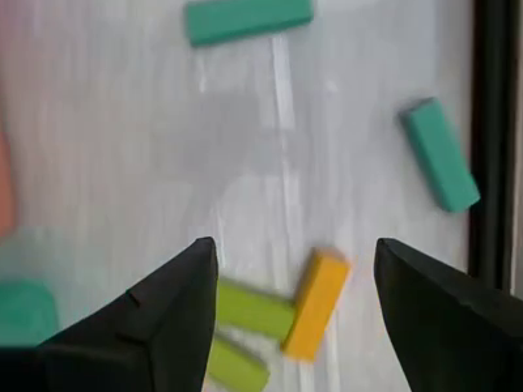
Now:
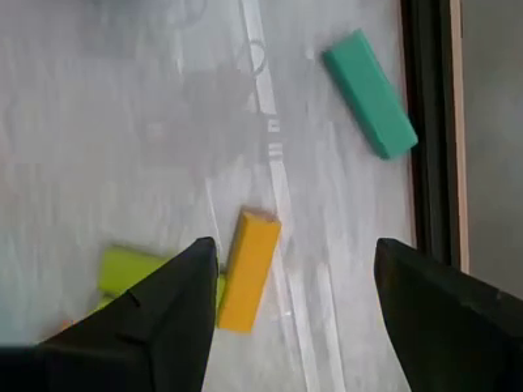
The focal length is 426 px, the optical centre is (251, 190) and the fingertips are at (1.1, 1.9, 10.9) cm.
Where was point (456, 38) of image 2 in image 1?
[521, 107]
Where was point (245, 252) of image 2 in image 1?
[315, 289]
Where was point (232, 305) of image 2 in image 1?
[297, 335]
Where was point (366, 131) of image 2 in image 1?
[434, 187]
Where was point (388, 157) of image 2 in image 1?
[451, 210]
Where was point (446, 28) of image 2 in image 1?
[513, 97]
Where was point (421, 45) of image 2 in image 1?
[490, 114]
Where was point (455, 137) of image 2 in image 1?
[513, 193]
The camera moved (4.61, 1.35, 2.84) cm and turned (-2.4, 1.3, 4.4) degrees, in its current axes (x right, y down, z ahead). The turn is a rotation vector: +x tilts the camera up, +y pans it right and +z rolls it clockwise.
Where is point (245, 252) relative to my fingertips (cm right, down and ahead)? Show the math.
In image 1: (315, 289)
Lens distortion: small
With the camera's turn undone = (315, 289) rotated by (2.4, -1.3, -4.4) degrees = (311, 265)
Disparity in x = 311 - 245 = 66 px
Pixels from centre = 311 - 251 = 60 px
Depth = (focal length * move right - pixels from centre * move ahead) / disparity = (426 * 4.61 - 60 * 2.84) / 66 = (1963.86 - 170.4) / 66 = 1793.46 / 66 = 27.2 cm
Right of the camera = (x - centre x) * depth / focal length = (245 - 251) * 27.2 / 426 = -0.4 cm
Down from the camera = (y - centre y) * depth / focal length = (252 - 190) * 27.2 / 426 = 4.0 cm
From the fingertips = (right, down, depth) - fingertips = (-0.4, 4.0, 27.2) - (1.1, 1.9, 10.9) = (-1.5, 2.1, 16.3) cm
If I closed now, would that point be between the fingertips? no
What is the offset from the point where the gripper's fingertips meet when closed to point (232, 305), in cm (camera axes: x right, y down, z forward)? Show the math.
In image 1: (297, 335)
Lens distortion: small
With the camera's turn undone = (297, 335) rotated by (2.4, -1.3, -4.4) degrees = (297, 312)
Disparity in x = 297 - 232 = 65 px
Pixels from centre = 297 - 251 = 46 px
Depth = (focal length * move right - pixels from centre * move ahead) / disparity = (426 * 4.61 - 46 * 2.84) / 65 = (1963.86 - 130.64) / 65 = 1833.22 / 65 = 28.2 cm
Right of the camera = (x - centre x) * depth / focal length = (232 - 251) * 28.2 / 426 = -1.3 cm
Down from the camera = (y - centre y) * depth / focal length = (305 - 190) * 28.2 / 426 = 7.6 cm
From the fingertips = (right, down, depth) - fingertips = (-1.3, 7.6, 28.2) - (1.1, 1.9, 10.9) = (-2.4, 5.7, 17.3) cm
If I closed now, would that point be between the fingertips? no
